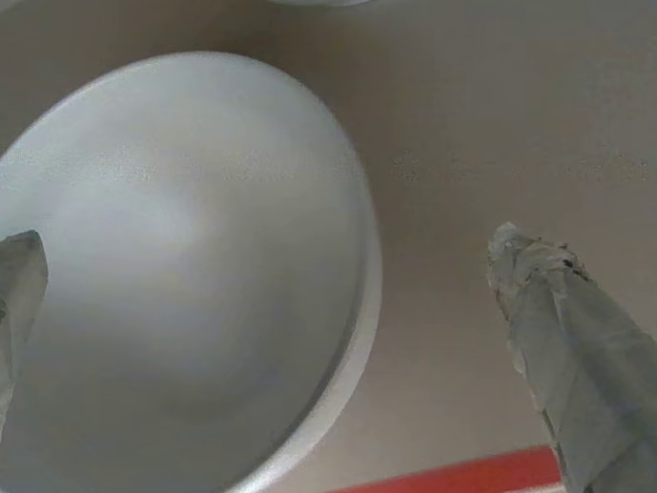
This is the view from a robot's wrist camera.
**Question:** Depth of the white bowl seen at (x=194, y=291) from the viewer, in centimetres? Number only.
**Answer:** 18.5

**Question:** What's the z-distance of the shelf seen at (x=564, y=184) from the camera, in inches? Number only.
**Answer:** 7.2

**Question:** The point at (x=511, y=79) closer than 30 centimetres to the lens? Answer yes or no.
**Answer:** yes

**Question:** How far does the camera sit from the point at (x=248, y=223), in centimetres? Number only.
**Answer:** 18.7

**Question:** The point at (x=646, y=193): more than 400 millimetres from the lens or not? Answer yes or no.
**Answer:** no

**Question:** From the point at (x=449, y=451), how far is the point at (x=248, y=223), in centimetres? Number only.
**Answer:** 8.5

